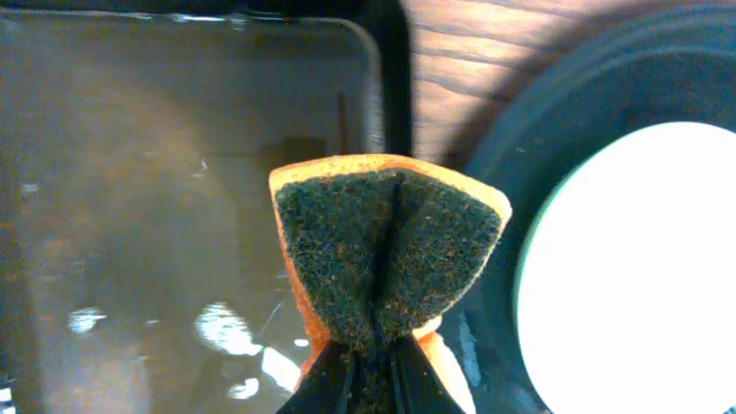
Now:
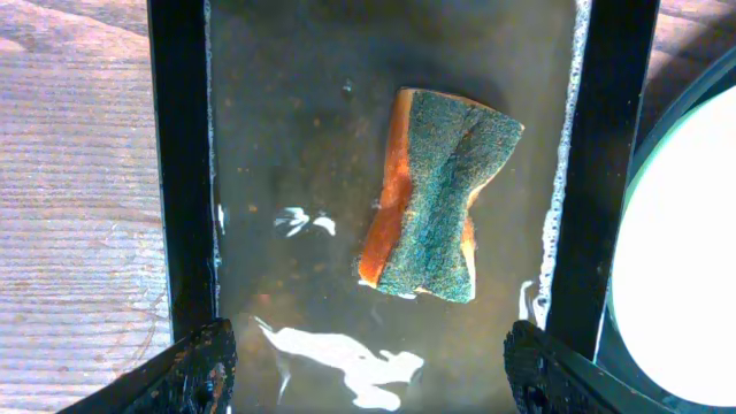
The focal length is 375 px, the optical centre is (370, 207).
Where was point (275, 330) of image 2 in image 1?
out of view
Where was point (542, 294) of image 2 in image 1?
hidden
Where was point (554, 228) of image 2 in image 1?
hidden
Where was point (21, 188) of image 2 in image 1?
out of view
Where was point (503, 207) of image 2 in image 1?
hidden
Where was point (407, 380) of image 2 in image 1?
out of view
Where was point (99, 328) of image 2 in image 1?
out of view
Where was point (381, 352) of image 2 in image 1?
out of view
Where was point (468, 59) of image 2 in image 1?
[262, 120]
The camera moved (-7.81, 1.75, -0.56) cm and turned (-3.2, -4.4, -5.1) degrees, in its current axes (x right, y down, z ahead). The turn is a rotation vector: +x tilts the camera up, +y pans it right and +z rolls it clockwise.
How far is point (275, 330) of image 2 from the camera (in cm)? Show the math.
Same point in image 1: out of view, so can't triangulate
Depth ~ 19.2 cm
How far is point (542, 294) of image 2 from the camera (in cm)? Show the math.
Same point in image 1: hidden, so can't triangulate
Depth ~ 20.4 cm
